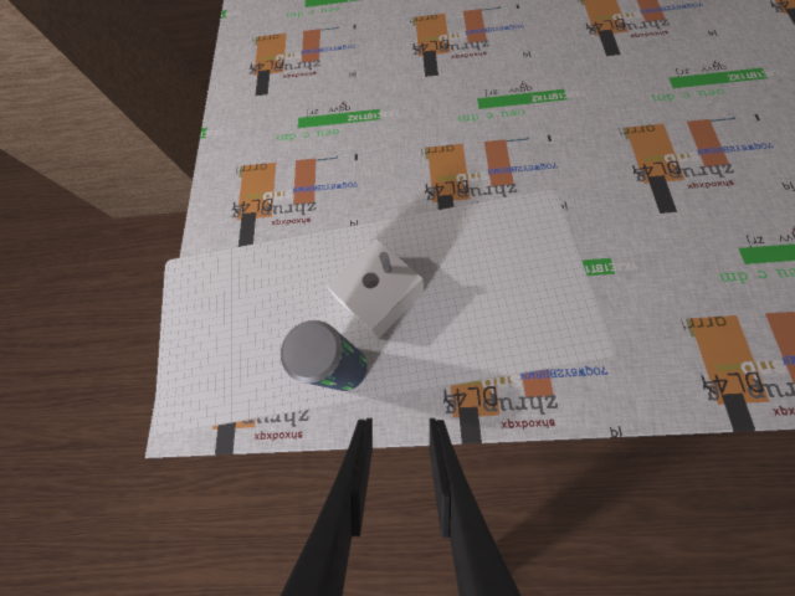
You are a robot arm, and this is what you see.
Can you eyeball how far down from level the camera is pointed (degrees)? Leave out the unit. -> 71
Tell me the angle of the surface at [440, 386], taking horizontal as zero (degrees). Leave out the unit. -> 2
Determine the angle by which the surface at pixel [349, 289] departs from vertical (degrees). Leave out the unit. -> 90
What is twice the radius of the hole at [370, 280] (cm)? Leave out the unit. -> 2
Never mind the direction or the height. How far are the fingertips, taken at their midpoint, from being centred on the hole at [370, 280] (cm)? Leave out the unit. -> 16
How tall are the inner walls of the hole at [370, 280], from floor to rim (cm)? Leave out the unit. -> 3
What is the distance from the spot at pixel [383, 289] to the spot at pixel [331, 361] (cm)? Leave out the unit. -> 13
